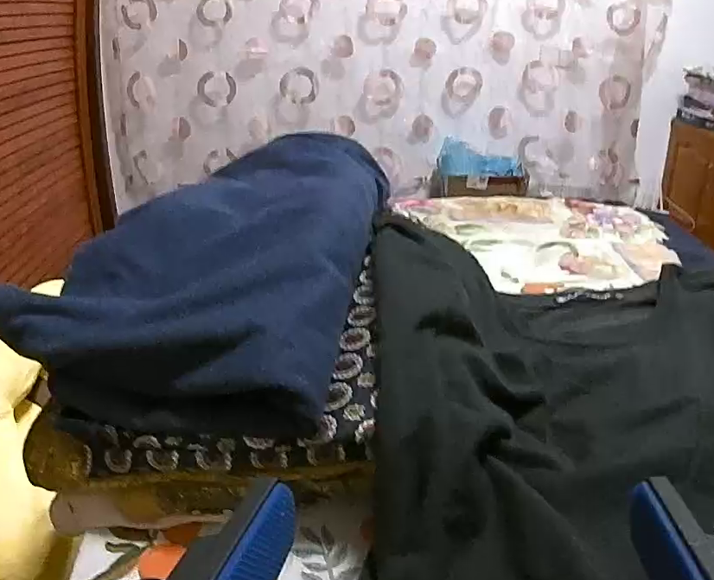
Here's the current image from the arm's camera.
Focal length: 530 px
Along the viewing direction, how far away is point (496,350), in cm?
About 28.4 centimetres from the camera.

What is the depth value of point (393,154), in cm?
199.9 centimetres, roughly.

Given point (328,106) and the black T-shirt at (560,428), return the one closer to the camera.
The nearer one is the black T-shirt at (560,428).

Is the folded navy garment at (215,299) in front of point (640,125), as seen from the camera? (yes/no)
Yes.

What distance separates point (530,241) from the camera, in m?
Close to 1.169 metres.

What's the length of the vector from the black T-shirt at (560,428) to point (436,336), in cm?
roughly 7.9 centimetres

